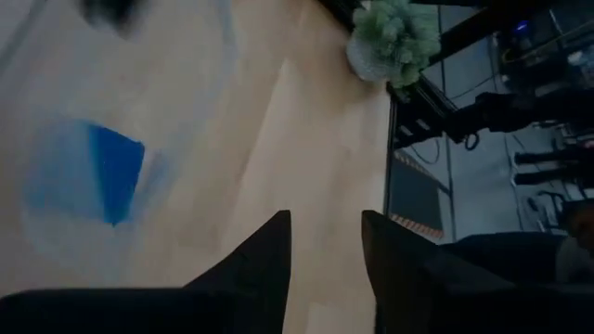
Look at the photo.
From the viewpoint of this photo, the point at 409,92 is 26 inches away.
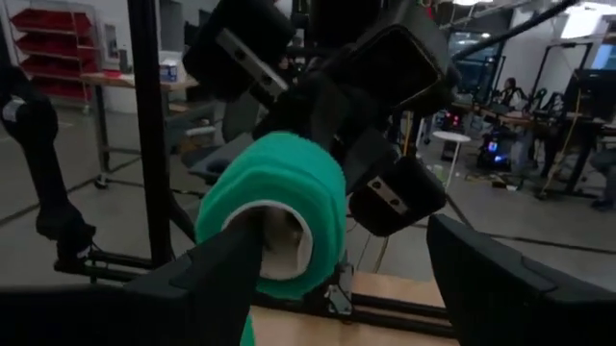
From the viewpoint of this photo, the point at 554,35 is 170 inches away.
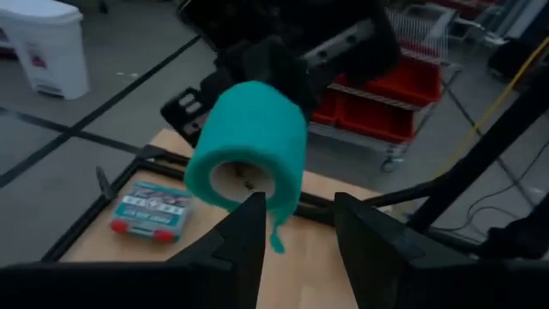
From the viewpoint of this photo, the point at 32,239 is 49 inches away.
